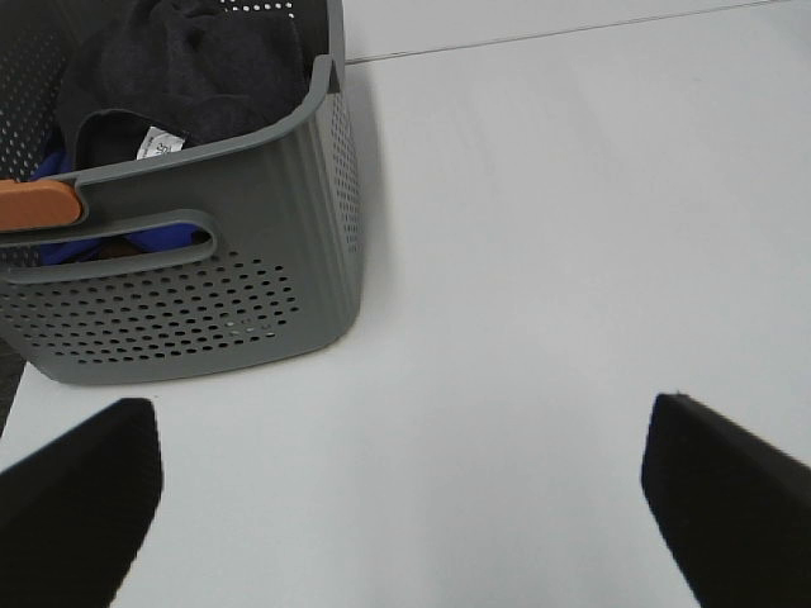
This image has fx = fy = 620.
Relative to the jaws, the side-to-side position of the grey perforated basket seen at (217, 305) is 109 millimetres to the left.
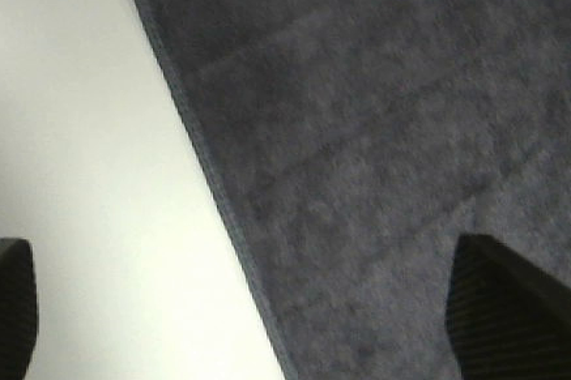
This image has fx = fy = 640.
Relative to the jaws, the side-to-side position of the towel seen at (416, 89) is 83 millimetres to the right.
